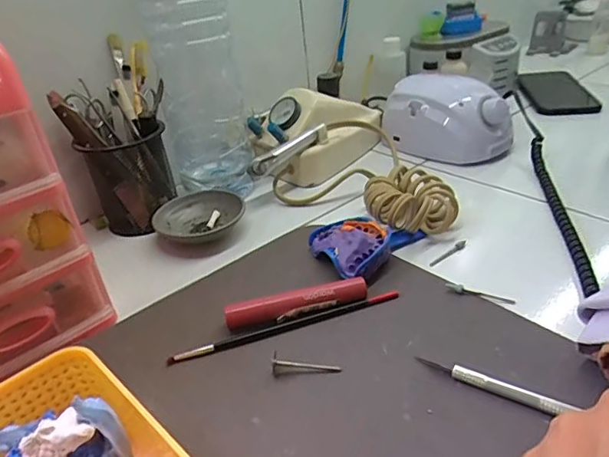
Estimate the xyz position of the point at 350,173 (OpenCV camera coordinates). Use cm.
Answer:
(5.0, -5.9, 51.6)

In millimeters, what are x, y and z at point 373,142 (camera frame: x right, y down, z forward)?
(90, -113, 622)

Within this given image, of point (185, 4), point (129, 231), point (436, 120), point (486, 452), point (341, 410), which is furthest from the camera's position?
point (436, 120)

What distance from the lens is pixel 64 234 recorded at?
333 mm

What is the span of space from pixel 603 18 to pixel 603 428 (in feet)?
3.284

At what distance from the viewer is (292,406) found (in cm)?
28.8

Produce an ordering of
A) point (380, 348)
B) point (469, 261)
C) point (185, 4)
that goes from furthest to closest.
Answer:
point (469, 261), point (185, 4), point (380, 348)

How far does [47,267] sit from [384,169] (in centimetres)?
39.1

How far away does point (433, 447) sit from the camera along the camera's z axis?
0.848 ft

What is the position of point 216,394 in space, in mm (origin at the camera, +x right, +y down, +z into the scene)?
(-56, 105, 302)

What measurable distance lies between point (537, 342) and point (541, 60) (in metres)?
0.846

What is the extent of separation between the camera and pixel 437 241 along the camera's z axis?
426 mm

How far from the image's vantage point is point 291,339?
0.333 meters

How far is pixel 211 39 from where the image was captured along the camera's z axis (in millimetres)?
457

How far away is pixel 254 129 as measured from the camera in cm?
56.5

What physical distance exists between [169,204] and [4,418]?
26.5 centimetres

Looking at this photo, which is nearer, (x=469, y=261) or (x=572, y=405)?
(x=572, y=405)

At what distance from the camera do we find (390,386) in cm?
29.6

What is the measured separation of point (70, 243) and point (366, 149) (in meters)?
0.404

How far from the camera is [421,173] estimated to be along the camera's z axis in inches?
18.82

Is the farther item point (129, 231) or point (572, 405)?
point (129, 231)

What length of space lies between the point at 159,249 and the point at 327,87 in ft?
0.922

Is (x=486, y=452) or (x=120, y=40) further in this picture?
(x=120, y=40)
